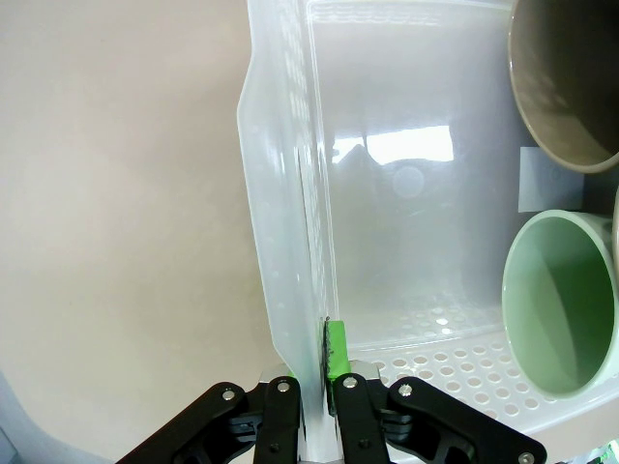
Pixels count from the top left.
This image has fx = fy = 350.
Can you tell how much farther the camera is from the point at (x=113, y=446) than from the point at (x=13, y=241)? Depth difference is 7.2 cm.
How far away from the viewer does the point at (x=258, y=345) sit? The depth is 21.8 cm.
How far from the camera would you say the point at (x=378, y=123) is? It's 19.1 cm away.
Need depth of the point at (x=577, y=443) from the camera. 23.4 cm from the camera.
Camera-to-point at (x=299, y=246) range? It's about 9.4 cm away.
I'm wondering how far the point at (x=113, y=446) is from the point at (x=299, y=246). 36.4 cm
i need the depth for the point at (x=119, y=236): It's roughly 20.4 cm from the lens.
